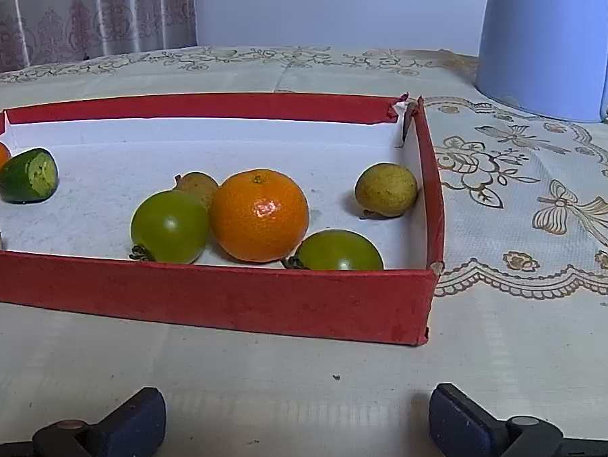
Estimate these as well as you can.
**Question:** open gripper how much for the yellowish fruit at x=387, y=187?
**Answer:** 3.1 cm.

**Question:** Measure the yellowish fruit at x=387, y=187 to the shallow red cardboard tray at x=371, y=306, straight line.
**Answer:** 8.5 cm.

**Question:** Would you say the shallow red cardboard tray or the yellowish fruit at x=387, y=187 is farther from the camera?
**Answer:** The yellowish fruit.

